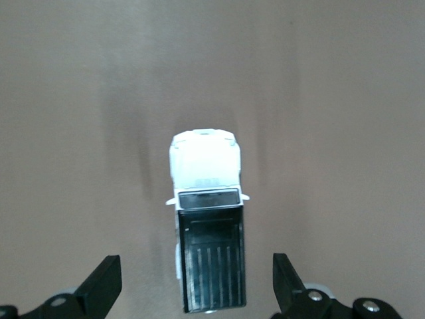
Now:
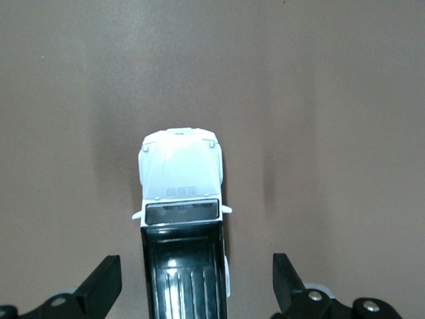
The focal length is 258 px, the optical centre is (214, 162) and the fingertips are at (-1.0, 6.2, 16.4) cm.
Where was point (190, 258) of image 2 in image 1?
[216, 236]
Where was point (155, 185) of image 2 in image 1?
[185, 177]
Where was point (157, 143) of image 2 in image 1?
[187, 142]
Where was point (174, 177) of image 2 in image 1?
[201, 170]
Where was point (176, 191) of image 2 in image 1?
[203, 181]
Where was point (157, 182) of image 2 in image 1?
[187, 174]
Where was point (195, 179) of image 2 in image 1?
[218, 172]
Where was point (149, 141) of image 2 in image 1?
[179, 140]
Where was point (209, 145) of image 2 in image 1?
[230, 144]
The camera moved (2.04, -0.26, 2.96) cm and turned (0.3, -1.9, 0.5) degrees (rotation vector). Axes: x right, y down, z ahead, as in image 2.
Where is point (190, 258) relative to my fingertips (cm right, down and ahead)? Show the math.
Same point in image 1: (216, 236)
Lens distortion: small
Corrected for the turn = (216, 236) rotated by (-0.3, 1.9, -0.5) degrees = (225, 237)
Parallax in x = 225 − 190 = 35 px
Pixels from centre = 225 − 214 = 11 px
Depth = (focal length × move right − pixels from centre × move ahead) / parallax = (258 × 2.04 − 11 × 2.96) / 35 = (526.32 − 32.56) / 35 = 493.76 / 35 = 14.1 cm
Right of the camera = (x − centre x) × depth / focal length = (190 − 214) × 14.1 / 258 = -1.3 cm
Down from the camera = (y − centre y) × depth / focal length = (258 − 162) × 14.1 / 258 = 5.2 cm
Offset = (right, down, depth) − fingertips = (-1.3, 5.2, 14.1) − (-1.0, 6.2, 16.4) = (-0.3, -1.0, -2.3) cm
Between the fingers? maybe
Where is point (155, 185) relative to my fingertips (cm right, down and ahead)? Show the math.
Same point in image 1: (185, 177)
Lens distortion: small
Corrected for the turn = (185, 177) rotated by (-0.3, 1.9, -0.5) degrees = (194, 179)
Parallax in x = 194 − 155 = 39 px
Pixels from centre = 194 − 214 = -20 px
Depth = (focal length × move right − pixels from centre × move ahead) / parallax = (258 × 2.04 − (-20) × 2.96) / 39 = (526.32 − (-59.2)) / 39 = 585.52 / 39 = 15.0 cm
Right of the camera = (x − centre x) × depth / focal length = (155 − 214) × 15.0 / 258 = -3.4 cm
Down from the camera = (y − centre y) × depth / focal length = (185 − 162) × 15.0 / 258 = 1.3 cm
Offset = (right, down, depth) − fingertips = (-3.4, 1.3, 15.0) − (-1.0, 6.2, 16.4) = (-2.4, -4.9, -1.4) cm
Between the fingers? no
